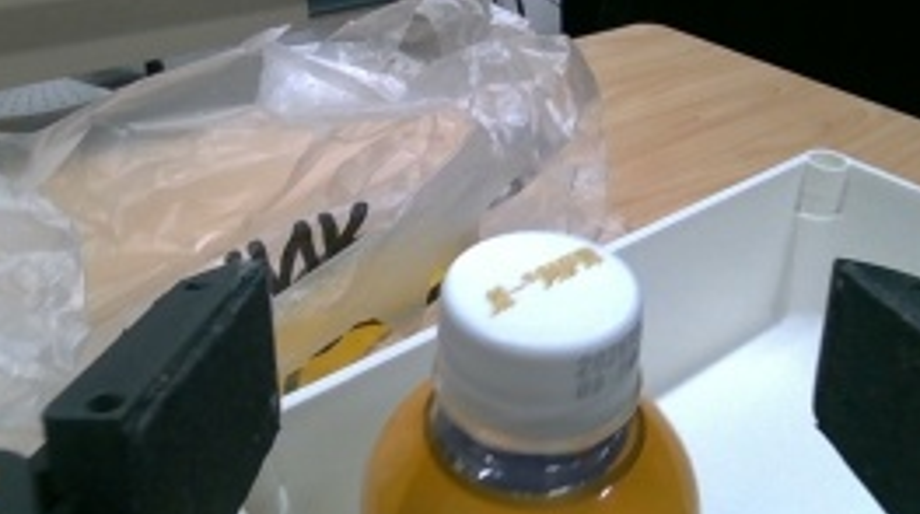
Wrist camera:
Input: From this photo, how wide is the white cap @ [536, 295]? Measure in millimetres. Roughly is fine. Reply in plain English.
Output: Measured across, the white cap @ [536, 295] comes to 28 millimeters.
Input: Kindly provide the distance between the plastic bag @ [330, 155] and the white cap @ [536, 295]. Measure in millimetres. Roughly is fine. Reply in plain English.
Output: The white cap @ [536, 295] lies at a distance from the plastic bag @ [330, 155] of about 250 millimeters.
